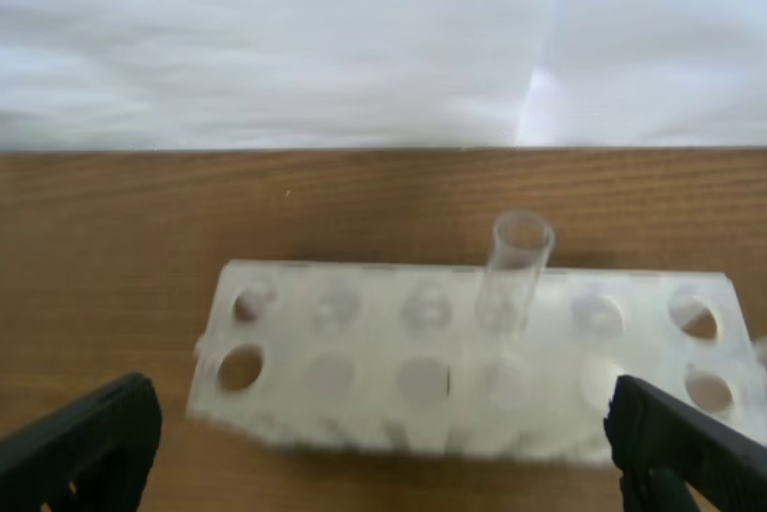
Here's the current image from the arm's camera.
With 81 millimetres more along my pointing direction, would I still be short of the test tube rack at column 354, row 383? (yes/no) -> No.
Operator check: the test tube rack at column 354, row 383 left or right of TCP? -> left
